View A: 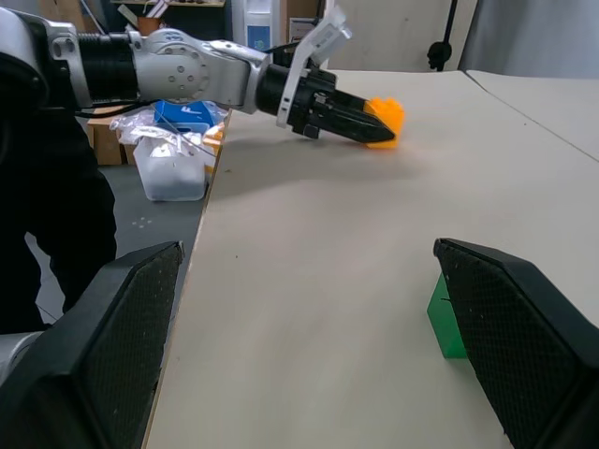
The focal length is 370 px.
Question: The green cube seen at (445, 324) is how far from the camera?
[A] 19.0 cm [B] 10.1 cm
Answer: [A]

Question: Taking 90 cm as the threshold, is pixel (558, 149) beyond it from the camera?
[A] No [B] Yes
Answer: [A]

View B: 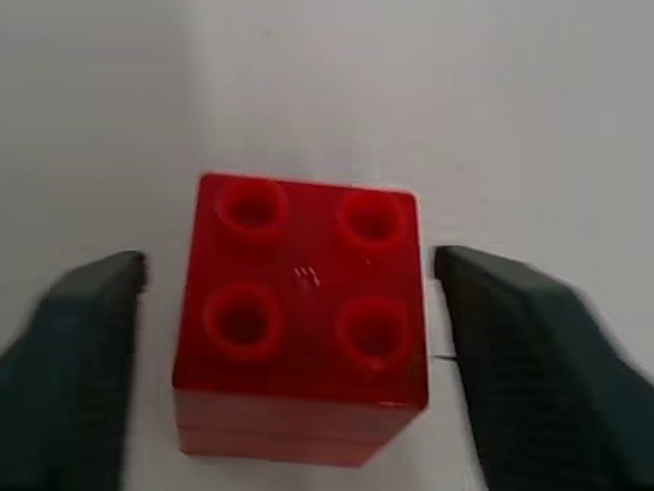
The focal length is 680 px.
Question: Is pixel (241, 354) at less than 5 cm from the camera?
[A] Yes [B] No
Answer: [B]

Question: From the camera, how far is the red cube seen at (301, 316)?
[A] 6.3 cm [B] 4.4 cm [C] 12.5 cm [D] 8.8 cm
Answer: [D]

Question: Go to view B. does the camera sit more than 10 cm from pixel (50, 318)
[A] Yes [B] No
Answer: [B]

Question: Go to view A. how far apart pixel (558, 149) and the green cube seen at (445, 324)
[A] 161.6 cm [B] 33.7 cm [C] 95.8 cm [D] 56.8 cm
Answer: [B]

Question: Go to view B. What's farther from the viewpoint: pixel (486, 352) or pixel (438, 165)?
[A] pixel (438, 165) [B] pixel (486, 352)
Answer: [A]

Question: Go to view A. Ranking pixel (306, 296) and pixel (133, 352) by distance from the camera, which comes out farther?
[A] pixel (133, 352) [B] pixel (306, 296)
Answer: [B]

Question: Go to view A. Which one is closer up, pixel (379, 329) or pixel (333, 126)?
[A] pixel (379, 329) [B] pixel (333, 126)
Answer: [A]

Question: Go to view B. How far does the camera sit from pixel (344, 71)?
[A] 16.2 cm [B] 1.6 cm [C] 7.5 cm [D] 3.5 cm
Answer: [A]

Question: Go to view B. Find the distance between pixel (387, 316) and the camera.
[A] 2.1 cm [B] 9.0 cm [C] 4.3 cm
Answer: [B]

